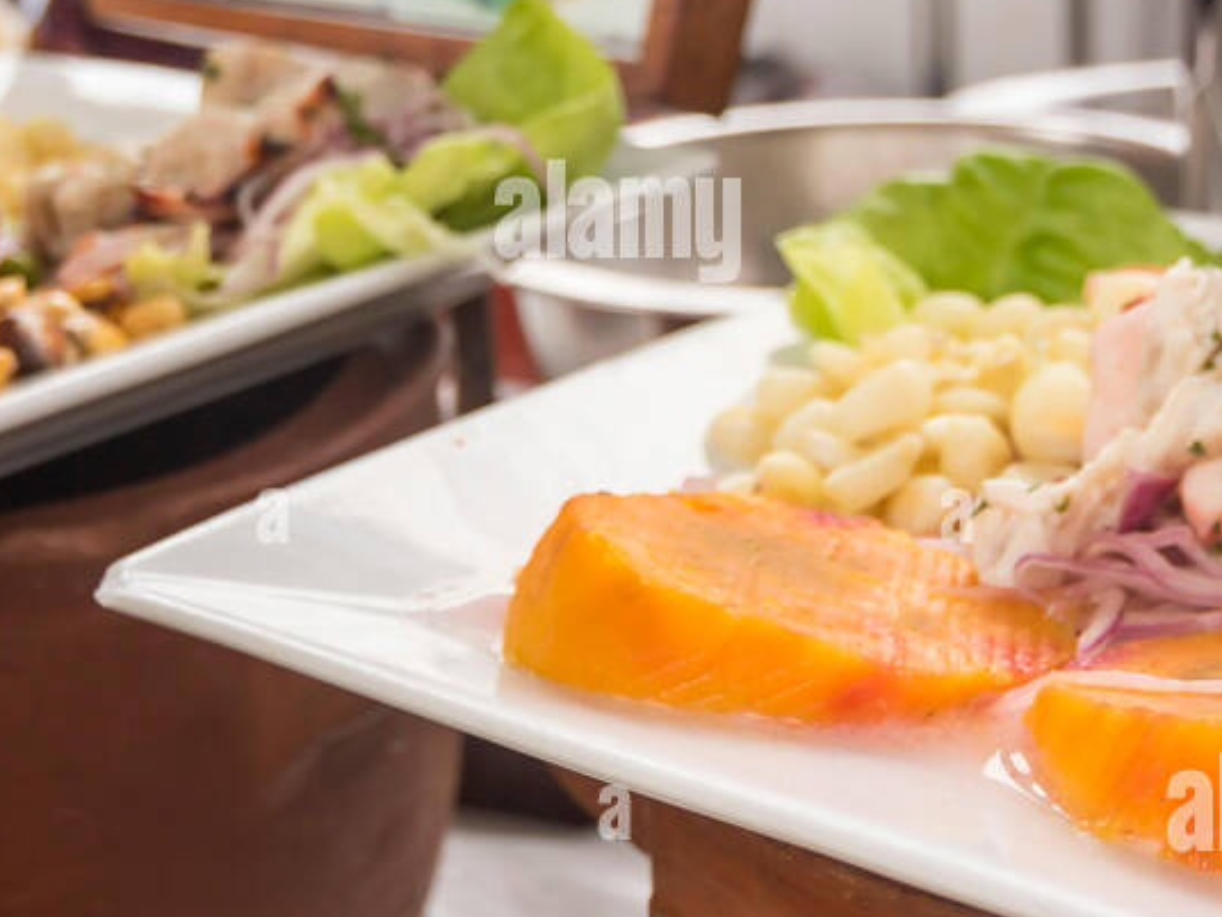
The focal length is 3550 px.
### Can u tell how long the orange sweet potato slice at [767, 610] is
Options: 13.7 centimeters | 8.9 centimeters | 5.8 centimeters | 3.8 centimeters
8.9 centimeters

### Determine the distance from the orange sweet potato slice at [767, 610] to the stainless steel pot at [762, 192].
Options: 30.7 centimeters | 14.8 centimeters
30.7 centimeters

